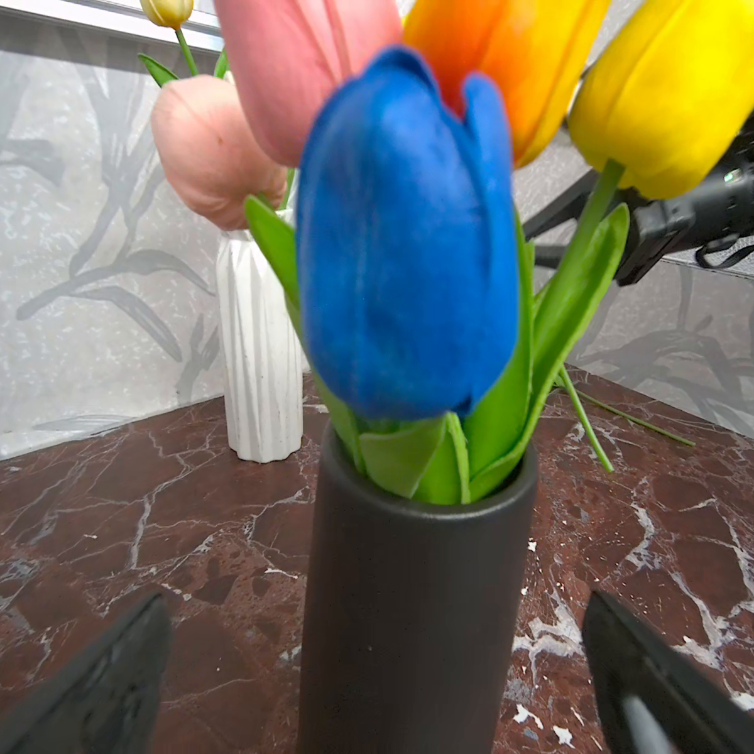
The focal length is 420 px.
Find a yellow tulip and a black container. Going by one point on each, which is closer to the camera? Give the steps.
Yellow tulip: at (677, 82), depth ≈ 8.1 cm
Black container: at (418, 569), depth ≈ 10.8 cm
Depths: 8.1 < 10.8
Answer: yellow tulip
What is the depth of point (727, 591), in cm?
35.6
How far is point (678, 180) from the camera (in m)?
0.093
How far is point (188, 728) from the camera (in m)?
0.249
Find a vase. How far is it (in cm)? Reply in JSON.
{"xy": [262, 352], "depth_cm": 40.7}
